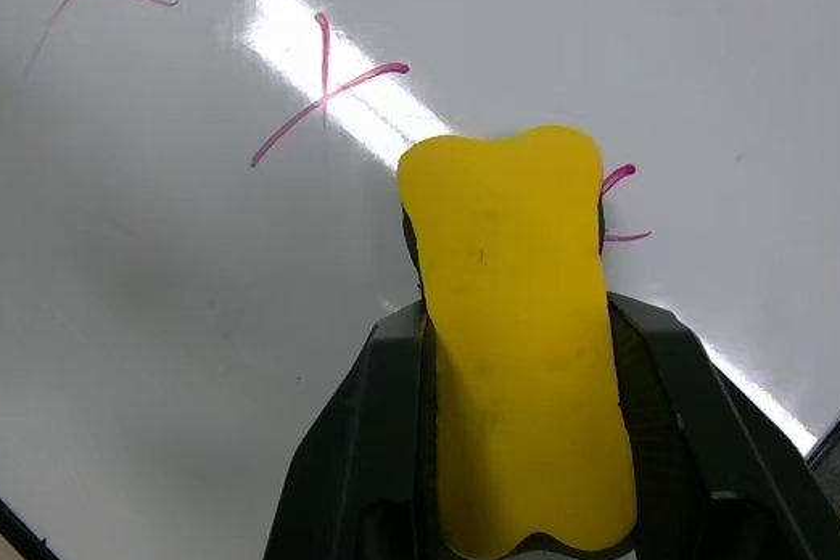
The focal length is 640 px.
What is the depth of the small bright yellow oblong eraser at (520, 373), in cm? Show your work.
True span ~ 5.9 cm
Opposite edges: (496, 138), (537, 534)
Span in pixels = sqrt((537 - 496)**2 + (534 - 138)**2) = 398 px
Distance = focal length * true span / span in pixels = 640 * 5.9 / 398 = 9.5 cm
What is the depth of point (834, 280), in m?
0.12
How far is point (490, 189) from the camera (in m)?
0.10
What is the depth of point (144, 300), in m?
0.13
